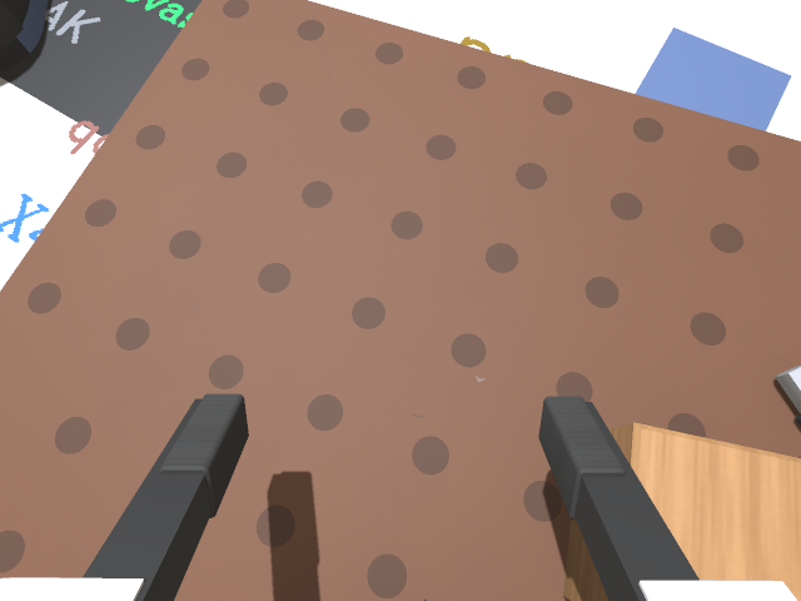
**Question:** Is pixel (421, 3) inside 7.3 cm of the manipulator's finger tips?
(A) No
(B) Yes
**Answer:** A

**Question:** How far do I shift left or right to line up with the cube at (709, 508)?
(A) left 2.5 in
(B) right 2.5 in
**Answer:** B

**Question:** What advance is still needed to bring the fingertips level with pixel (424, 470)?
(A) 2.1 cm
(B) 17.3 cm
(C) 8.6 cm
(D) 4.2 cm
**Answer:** A

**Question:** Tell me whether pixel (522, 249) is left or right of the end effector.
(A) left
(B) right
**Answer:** B

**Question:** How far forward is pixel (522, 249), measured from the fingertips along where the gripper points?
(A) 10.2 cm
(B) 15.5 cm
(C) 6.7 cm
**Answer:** C

